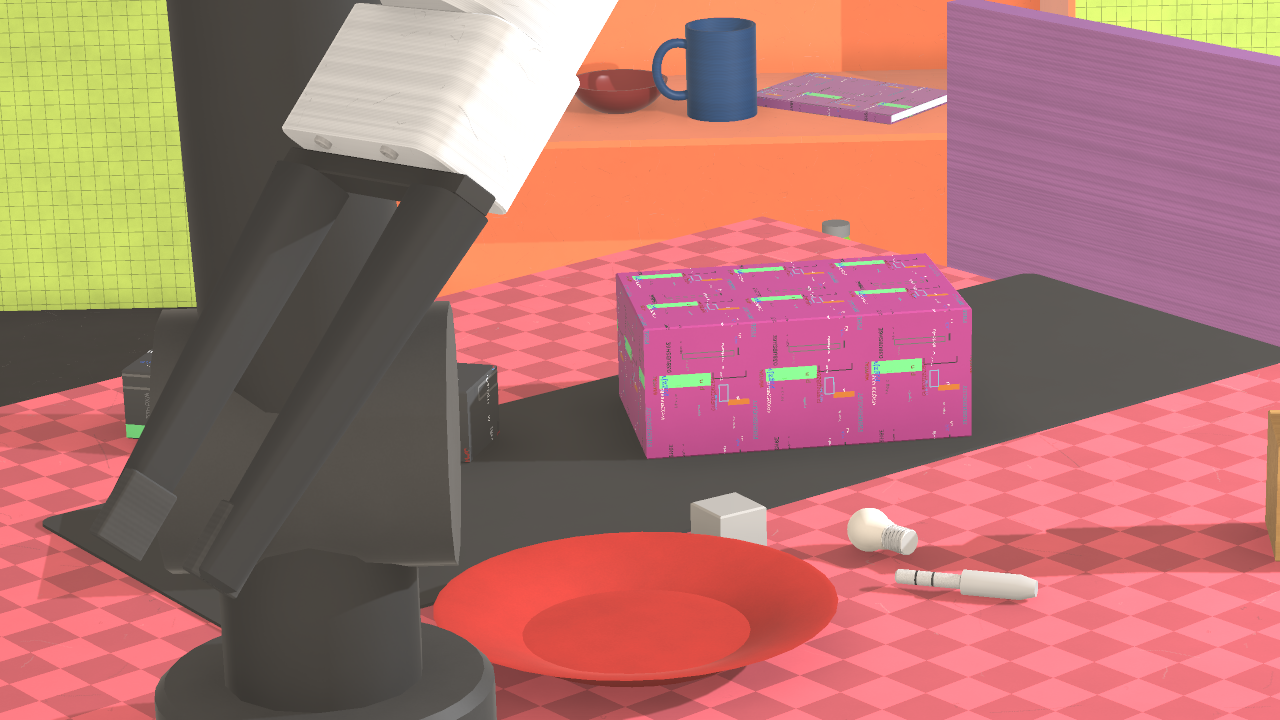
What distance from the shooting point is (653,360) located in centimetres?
166.1

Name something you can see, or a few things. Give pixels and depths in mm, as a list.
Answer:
- bulb (879, 533): 1537 mm
- box (793, 355): 1670 mm

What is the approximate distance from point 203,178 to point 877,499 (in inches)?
19.31

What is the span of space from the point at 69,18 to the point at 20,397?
58.0 cm

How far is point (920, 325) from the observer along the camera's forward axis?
167.4 cm

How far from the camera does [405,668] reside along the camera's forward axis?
1.320 meters

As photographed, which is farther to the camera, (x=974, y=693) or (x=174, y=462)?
(x=974, y=693)

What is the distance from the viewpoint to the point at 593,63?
3.790 meters

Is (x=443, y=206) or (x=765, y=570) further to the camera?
(x=765, y=570)

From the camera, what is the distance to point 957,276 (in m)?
1.971

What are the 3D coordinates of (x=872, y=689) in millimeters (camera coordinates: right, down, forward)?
(94, 134, 1400)

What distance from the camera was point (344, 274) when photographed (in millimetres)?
1240

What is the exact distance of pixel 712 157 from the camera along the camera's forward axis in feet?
12.532

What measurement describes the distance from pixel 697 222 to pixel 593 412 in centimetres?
210.4

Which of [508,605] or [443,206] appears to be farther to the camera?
[508,605]

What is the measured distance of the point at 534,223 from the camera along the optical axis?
3.846 metres

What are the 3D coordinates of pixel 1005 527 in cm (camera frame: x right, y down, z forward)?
(16.7, 7.7, 157.6)

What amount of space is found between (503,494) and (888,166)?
2231 mm
